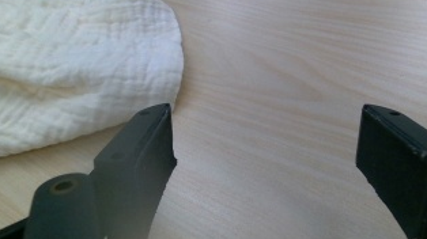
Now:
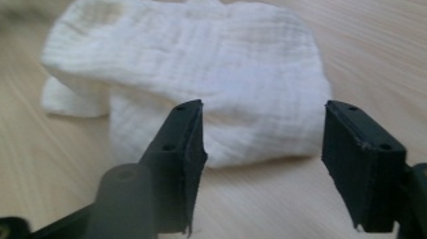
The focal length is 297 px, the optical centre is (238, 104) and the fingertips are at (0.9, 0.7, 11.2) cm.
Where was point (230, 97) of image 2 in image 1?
[72, 65]
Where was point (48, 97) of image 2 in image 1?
out of view
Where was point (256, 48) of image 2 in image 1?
[115, 28]
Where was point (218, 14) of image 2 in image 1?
[78, 2]
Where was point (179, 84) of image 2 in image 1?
[18, 61]
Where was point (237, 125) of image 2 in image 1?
[85, 93]
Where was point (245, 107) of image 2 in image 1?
[87, 72]
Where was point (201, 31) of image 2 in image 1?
[56, 17]
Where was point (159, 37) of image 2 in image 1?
[2, 23]
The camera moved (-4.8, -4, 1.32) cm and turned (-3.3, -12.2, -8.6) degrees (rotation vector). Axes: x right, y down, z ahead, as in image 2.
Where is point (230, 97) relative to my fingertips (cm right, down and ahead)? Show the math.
Match in image 1: (72, 65)
Lens distortion: small
With the camera's turn undone = (72, 65) rotated by (3.3, 12.2, 8.6) degrees = (154, 33)
Disparity in x = 154 - 230 = -76 px
Pixels from centre = 154 - 238 = -84 px
Depth = (focal length · move right - pixels from centre · move ahead) / disparity = (297 · (-4.8) - (-84) · 1.32) / (-76) = (-1425.6 - (-110.88)) / (-76) = -1314.72 / (-76) = 17.3 cm
Right of the camera = (x - centre x) · depth / focal length = (230 - 238) · 17.3 / 297 = -0.5 cm
Down from the camera = (y - centre y) · depth / focal length = (97 - 104) · 17.3 / 297 = -0.4 cm
From the fingertips = (right, down, depth) - fingertips = (-0.5, -0.4, 17.3) - (0.9, 0.7, 11.2) = (-1.4, -1.1, 6.1) cm
Between the fingers? no
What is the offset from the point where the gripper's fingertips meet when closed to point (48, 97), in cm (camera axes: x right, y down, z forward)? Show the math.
Match in image 1: out of view, so can't triangulate
Depth ≈ 22.9 cm
Right of the camera ≈ -14.9 cm
Down from the camera ≈ -0.6 cm
From the fingertips = (right, down, depth) - fingertips = (-14.9, -0.6, 22.9) - (0.9, 0.7, 11.2) = (-15.8, -1.3, 11.7) cm
Between the fingers? no
